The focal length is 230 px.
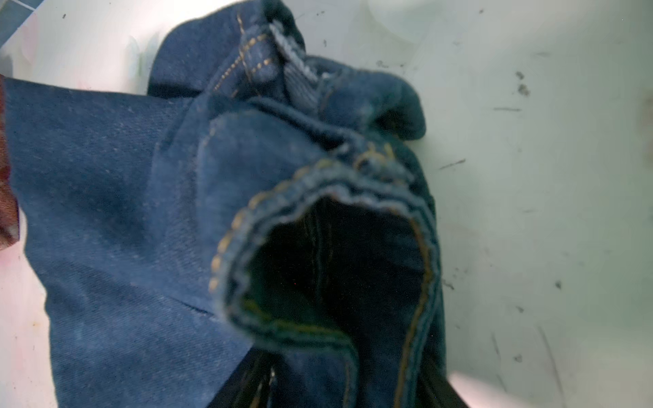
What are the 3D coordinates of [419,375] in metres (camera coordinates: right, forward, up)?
(0.024, 0.062, -0.042)

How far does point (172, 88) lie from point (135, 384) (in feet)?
0.45

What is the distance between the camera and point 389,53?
0.337 ft

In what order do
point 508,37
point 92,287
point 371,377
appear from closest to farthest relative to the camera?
point 371,377 → point 508,37 → point 92,287

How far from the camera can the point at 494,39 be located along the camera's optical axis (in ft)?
0.29

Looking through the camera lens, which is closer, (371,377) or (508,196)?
(371,377)

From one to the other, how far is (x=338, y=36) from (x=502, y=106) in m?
0.08

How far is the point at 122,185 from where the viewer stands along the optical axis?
0.296 feet

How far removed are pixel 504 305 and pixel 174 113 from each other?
0.14 meters

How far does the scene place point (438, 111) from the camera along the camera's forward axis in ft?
0.31

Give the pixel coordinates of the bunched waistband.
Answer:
(318, 198)

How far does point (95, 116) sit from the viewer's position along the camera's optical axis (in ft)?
0.32

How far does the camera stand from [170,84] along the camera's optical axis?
10.4 centimetres

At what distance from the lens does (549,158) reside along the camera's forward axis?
0.08 metres

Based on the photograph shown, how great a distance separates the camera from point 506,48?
0.283 ft

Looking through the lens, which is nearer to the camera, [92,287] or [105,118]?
[105,118]

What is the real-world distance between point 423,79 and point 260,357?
0.390ft

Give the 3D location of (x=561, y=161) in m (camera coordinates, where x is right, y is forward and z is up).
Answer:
(0.081, 0.081, 0.017)
